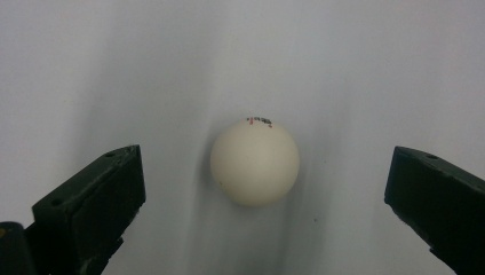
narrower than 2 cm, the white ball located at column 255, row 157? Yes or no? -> No
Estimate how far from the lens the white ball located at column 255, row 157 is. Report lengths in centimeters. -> Roughly 10.0 cm
